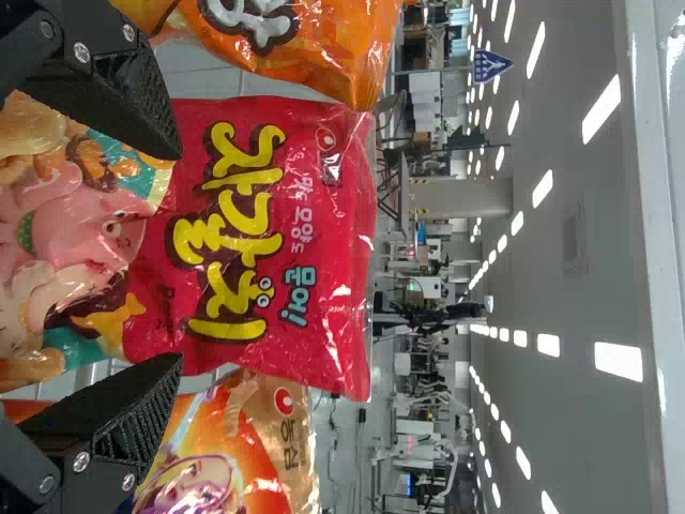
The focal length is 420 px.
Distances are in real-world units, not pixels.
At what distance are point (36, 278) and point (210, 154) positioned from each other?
4.10 inches

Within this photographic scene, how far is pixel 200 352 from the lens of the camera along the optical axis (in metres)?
0.22

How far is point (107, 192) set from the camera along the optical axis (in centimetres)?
20.9

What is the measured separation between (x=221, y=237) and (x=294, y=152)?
0.208 feet

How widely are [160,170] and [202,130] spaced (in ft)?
0.12

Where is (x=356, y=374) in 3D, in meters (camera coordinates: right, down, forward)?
(0.005, 0.067, 0.235)

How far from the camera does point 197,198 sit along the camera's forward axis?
22.5cm

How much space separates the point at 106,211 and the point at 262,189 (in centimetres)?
7.8

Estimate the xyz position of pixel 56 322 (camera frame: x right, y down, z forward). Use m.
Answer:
(-0.147, 0.035, 0.212)

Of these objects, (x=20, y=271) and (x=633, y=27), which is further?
(x=633, y=27)

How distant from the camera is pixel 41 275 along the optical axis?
192mm

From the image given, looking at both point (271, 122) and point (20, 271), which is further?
point (271, 122)

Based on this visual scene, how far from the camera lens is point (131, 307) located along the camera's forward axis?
220 mm

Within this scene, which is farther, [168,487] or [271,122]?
[271,122]

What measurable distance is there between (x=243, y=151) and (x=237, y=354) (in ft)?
0.37

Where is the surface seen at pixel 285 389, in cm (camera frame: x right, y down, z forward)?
(-3.6, 7.9, 24.7)

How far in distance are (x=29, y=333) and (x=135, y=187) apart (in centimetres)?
8.5

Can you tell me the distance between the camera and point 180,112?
0.809 ft

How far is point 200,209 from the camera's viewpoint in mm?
223

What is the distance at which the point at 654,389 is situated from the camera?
212 mm

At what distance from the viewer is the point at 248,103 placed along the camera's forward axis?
0.25 metres
